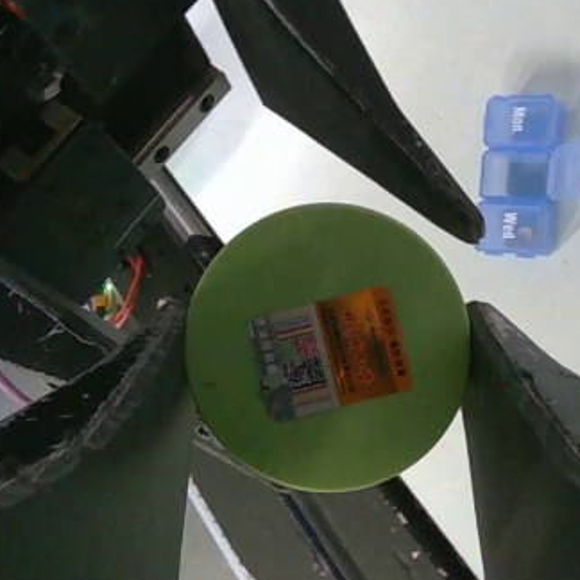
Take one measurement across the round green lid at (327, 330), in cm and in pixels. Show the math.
Physical size ≈ 4.8 cm
Opposite edges: (327, 204), (327, 491)
Apparent size = 491 - 204 = 287 px
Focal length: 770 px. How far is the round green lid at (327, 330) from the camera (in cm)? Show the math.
Distance from the camera = focal length · physical size / apparent size = 770 · 4.8 / 287 = 12.9 cm
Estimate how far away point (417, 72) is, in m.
0.477
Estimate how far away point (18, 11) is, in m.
0.158
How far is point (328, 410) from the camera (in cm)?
12.9
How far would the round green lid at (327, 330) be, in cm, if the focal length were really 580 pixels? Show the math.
Distance from the camera = focal length · physical size / apparent size = 580 · 4.8 / 287 = 9.7 cm
